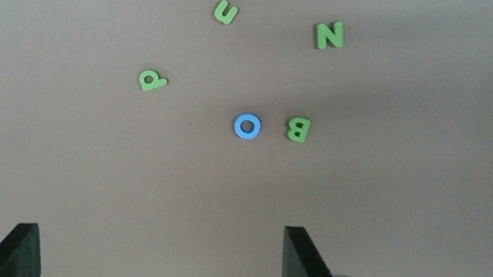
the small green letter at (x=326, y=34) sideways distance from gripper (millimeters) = 180 to the right
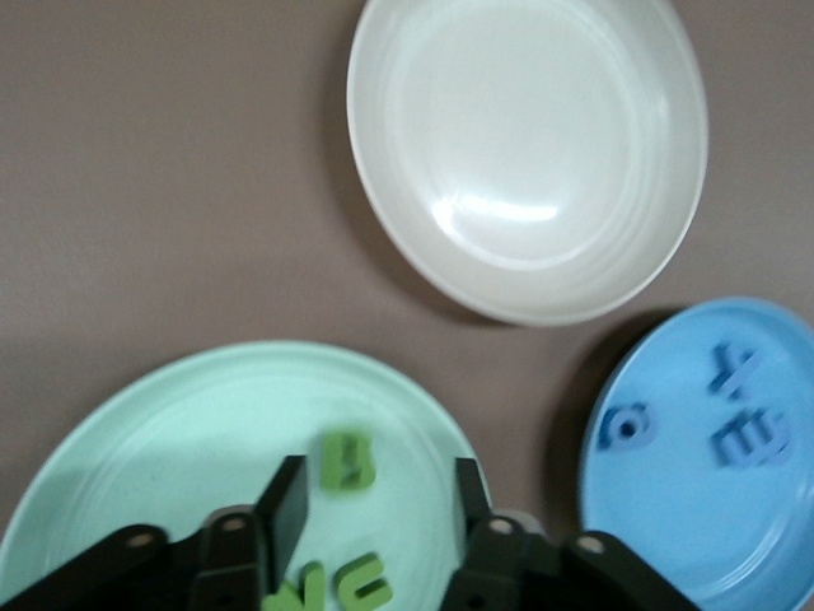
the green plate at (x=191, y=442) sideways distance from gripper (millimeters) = 83 to the left
